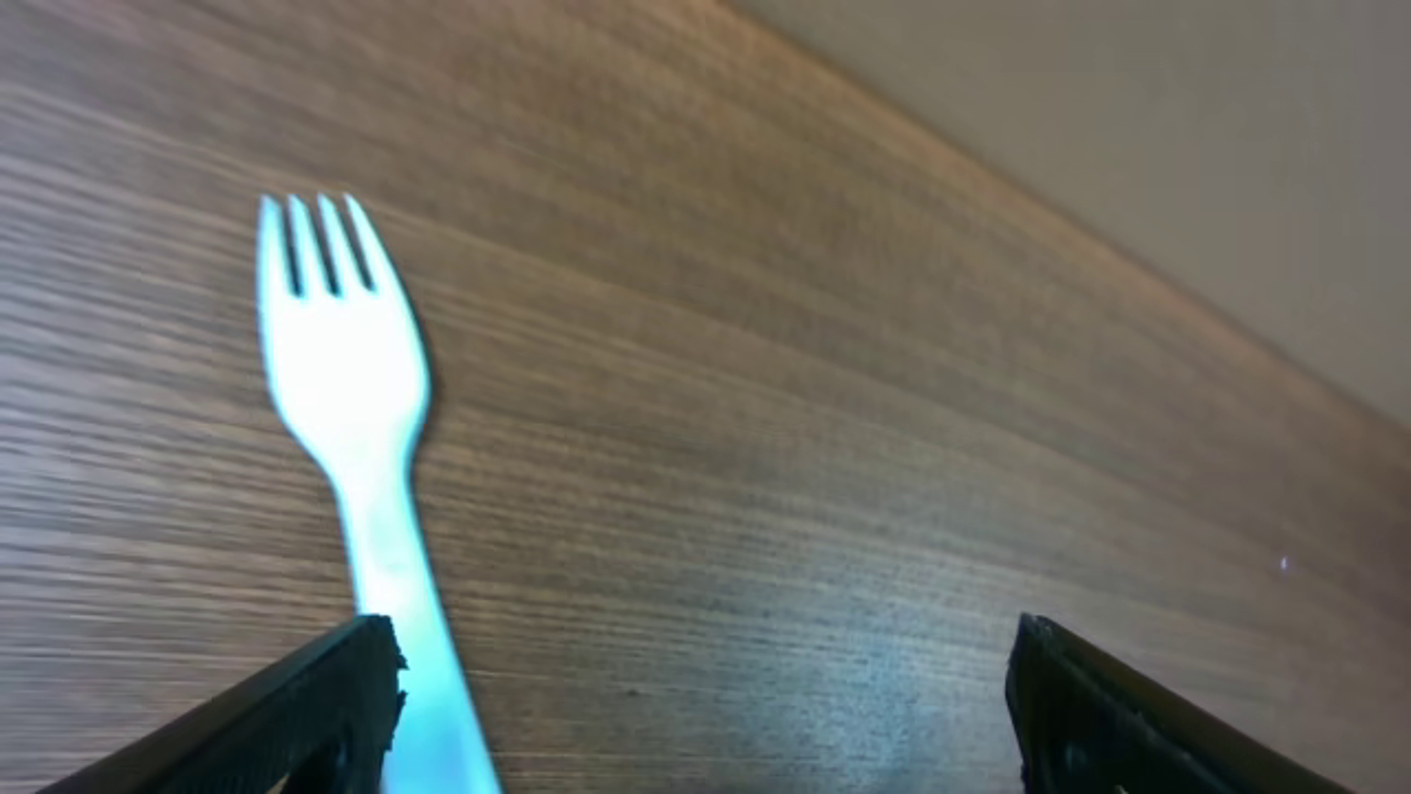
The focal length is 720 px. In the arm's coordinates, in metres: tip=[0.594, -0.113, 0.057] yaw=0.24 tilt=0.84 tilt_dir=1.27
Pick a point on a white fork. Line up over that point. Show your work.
White fork: at (345, 360)
Where the gripper would land: (539, 620)
Offset right in the image ≈ -0.044 m
Offset up in the image ≈ 0.051 m
Image right, in the arm's axes = (cos(yaw), sin(yaw)) = (cos(0.24), sin(0.24)) = (0.971, 0.238)
Image up, in the arm's axes = (-sin(yaw), cos(yaw)) = (-0.238, 0.971)
Move = offset right × image right + offset up × image up = -0.044 × (0.971, 0.238) + 0.051 × (-0.238, 0.971) = (-0.055, 0.039) m
Target = tip + move = (0.594, -0.113) + (-0.055, 0.039) = (0.539, -0.074) m
Length of the move = √((-0.055)² + 0.039²) = 0.067 m
Lined up before moving (within 0.02 m)? 0.067 ≥ 0.02, so no
